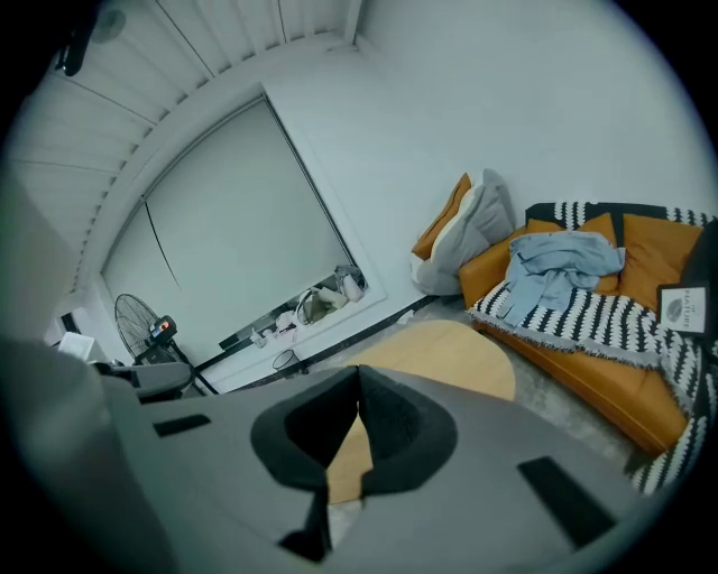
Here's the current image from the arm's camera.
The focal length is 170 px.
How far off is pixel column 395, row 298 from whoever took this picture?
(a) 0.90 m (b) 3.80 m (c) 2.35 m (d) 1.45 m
(d)
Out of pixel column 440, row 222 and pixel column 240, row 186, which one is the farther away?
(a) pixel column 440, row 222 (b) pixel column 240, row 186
(b)
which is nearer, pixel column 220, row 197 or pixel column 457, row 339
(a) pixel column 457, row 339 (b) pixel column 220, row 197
(a)
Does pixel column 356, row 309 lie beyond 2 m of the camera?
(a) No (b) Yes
(a)
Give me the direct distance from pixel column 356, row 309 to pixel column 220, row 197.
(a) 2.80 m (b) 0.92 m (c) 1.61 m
(c)
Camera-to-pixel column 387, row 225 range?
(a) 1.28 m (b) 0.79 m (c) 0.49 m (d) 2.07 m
(a)
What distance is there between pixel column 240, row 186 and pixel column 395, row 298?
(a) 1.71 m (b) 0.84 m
(a)
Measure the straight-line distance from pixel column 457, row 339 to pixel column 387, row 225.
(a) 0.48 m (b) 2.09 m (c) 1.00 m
(c)
